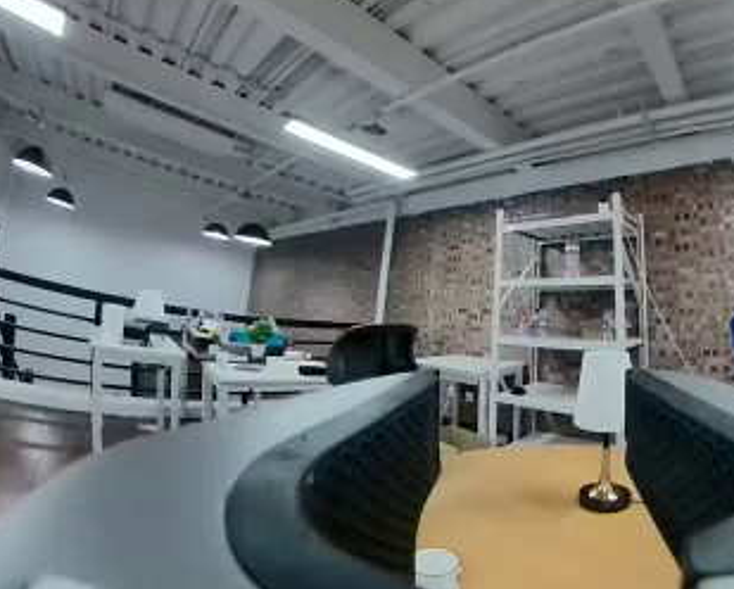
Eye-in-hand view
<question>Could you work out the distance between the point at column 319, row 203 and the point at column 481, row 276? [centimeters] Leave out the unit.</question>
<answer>318.2</answer>
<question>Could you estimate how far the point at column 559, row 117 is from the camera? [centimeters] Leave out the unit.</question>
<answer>251.5</answer>
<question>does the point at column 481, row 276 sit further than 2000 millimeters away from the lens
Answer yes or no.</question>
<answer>yes</answer>
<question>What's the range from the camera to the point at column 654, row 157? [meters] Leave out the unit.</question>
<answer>1.945</answer>
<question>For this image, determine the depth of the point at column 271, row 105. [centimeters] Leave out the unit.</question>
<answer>348.2</answer>
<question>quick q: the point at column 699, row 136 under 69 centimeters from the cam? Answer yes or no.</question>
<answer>no</answer>
